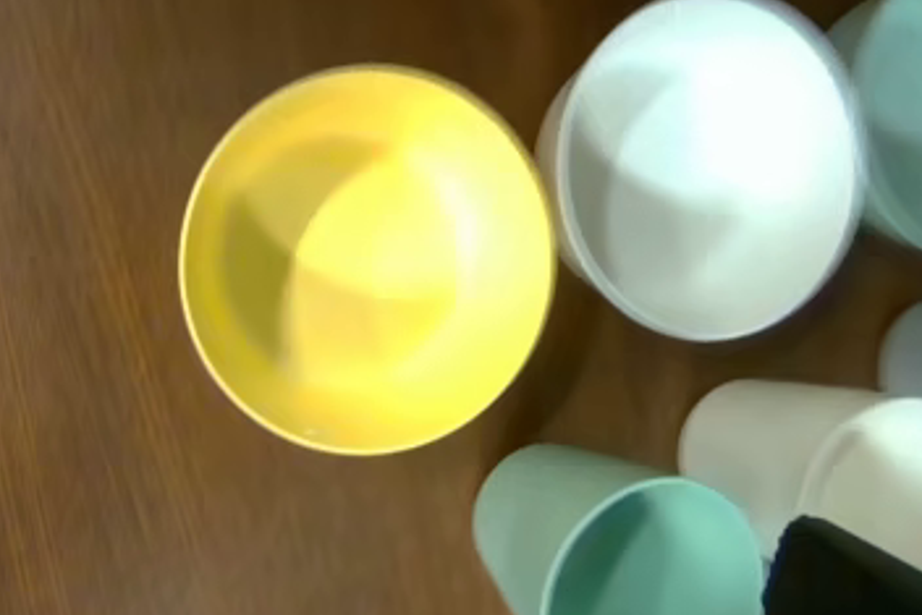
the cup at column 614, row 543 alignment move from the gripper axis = 8.9 cm right, 15.8 cm down
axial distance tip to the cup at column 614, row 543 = 16.8 cm
